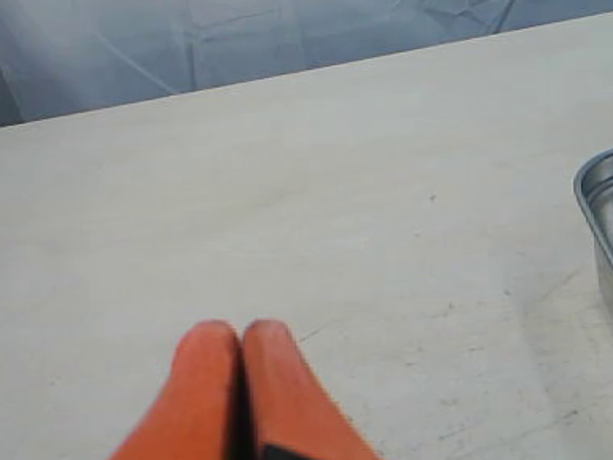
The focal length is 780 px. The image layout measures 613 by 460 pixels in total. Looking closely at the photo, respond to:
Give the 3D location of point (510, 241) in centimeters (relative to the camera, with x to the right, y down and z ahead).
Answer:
(11.4, 0.6, 45.8)

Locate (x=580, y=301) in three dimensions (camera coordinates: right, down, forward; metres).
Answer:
(0.134, 0.035, 0.409)

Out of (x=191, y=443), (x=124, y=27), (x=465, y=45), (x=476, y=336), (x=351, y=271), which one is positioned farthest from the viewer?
(x=124, y=27)

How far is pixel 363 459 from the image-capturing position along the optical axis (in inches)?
3.23

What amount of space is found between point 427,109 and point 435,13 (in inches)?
7.24

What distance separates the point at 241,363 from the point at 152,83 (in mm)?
714

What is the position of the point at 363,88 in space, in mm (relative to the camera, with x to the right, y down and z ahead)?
(48, -118, 652)

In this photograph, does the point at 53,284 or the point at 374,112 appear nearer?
the point at 53,284

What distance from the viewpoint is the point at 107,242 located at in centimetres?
51.8

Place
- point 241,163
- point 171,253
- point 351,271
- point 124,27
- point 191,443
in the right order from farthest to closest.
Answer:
1. point 124,27
2. point 241,163
3. point 171,253
4. point 351,271
5. point 191,443

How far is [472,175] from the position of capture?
0.518 metres

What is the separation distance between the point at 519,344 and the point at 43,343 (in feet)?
0.840

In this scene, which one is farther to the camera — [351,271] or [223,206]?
[223,206]

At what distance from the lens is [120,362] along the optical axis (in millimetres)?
422

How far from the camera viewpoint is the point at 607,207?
1.283ft

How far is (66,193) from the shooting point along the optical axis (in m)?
0.585

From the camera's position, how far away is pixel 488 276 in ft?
1.427

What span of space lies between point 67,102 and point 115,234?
323 mm

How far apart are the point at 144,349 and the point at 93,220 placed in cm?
15.2

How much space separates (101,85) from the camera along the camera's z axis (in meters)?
0.780

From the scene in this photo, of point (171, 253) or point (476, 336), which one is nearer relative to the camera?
point (476, 336)

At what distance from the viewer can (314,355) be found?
15.92 inches
